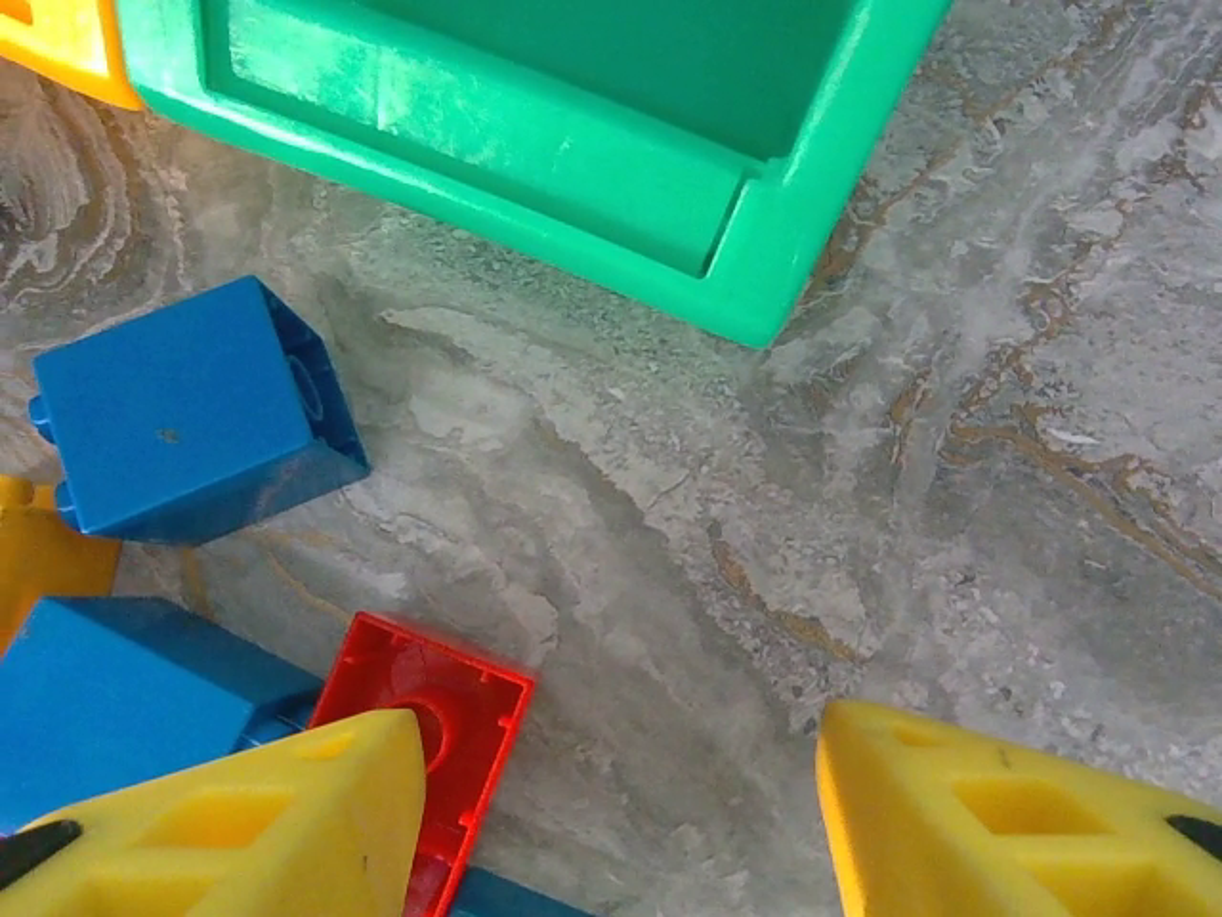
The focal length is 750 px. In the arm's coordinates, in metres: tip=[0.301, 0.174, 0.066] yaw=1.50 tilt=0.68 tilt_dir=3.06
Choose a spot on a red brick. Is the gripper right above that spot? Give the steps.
Red brick: pixel (449, 698)
Where the gripper would land: (618, 706)
Gap right in the picture ≈ -0.028 m
Gap up in the picture ≈ 0.003 m
Picture right, in the arm's axes = (cos(yaw), sin(yaw)) = (cos(1.50), sin(1.50)) = (0.071, 0.997)
Picture up, in the arm's axes = (-sin(yaw), cos(yaw)) = (-0.997, 0.071)
Move = gap right × picture right + gap up × picture up = -0.028 × (0.071, 0.997) + 0.003 × (-0.997, 0.071) = (-0.005, -0.028) m
Target = tip + move = (0.301, 0.174) + (-0.005, -0.028) = (0.296, 0.146) m
Length of the move = √((-0.005)² + (-0.028)²) = 0.028 m
Lined up (within 0.02 m)? 0.028 ≥ 0.02, so no
